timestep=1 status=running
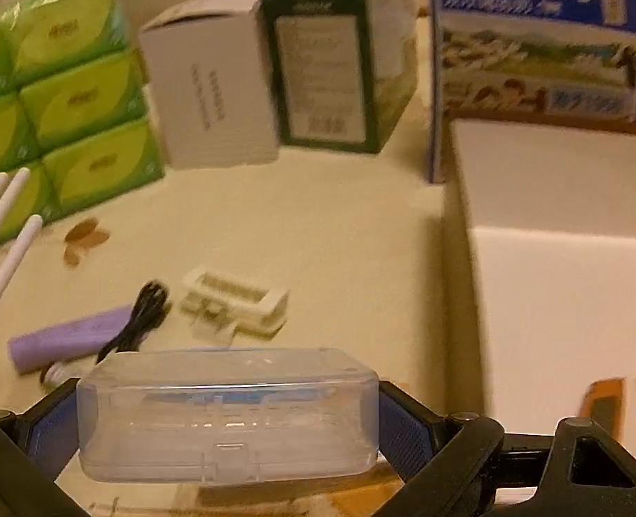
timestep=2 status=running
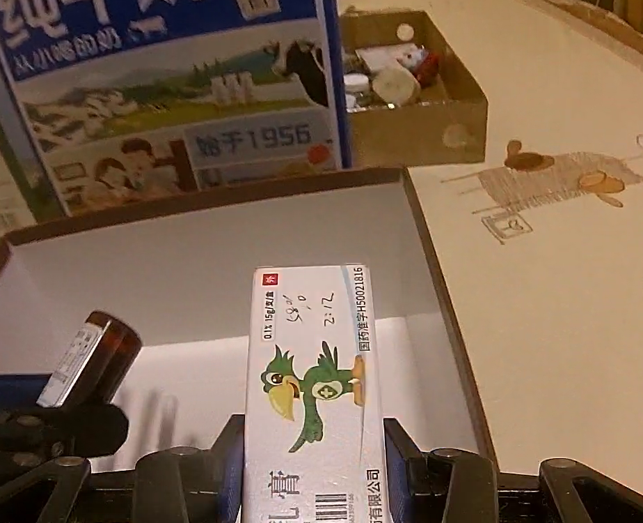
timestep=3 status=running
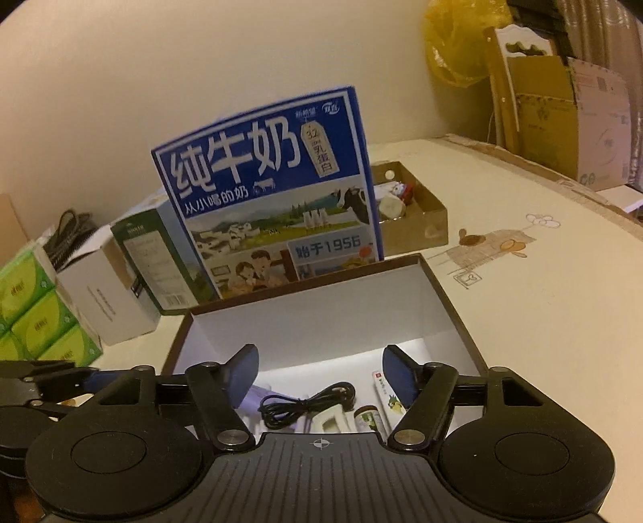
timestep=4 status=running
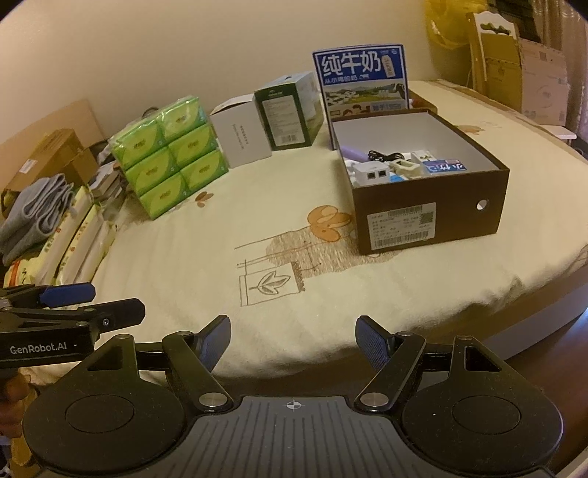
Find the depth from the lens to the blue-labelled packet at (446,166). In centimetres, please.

Looks like 41.4 cm.

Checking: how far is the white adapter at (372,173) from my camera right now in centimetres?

Around 46.5 cm.

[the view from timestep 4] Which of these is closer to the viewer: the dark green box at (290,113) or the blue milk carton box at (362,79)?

That would be the blue milk carton box.

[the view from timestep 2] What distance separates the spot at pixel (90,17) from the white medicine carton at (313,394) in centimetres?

I get 27.0 cm.

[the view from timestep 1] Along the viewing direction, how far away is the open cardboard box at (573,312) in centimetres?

Approximately 38.4 cm.

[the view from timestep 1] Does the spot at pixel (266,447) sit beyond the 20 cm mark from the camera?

nope

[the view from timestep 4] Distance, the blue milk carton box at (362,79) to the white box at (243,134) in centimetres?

Straight line: 36.5 cm.

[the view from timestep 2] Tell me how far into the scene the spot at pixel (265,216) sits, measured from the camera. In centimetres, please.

Depth: 28.8 cm.

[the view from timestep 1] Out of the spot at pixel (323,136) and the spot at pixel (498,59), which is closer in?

The spot at pixel (498,59), by the look of it.

